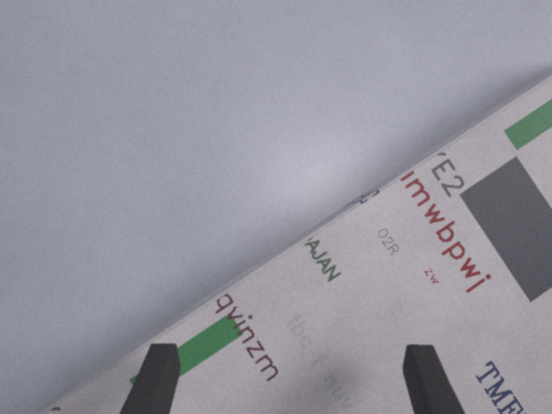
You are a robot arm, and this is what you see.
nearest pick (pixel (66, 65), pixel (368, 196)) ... Pixel (368, 196)
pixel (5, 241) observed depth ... 15.0 cm
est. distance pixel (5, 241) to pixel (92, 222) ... 3.0 cm
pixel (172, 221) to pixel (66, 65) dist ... 6.7 cm
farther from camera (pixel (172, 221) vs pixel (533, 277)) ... Pixel (172, 221)
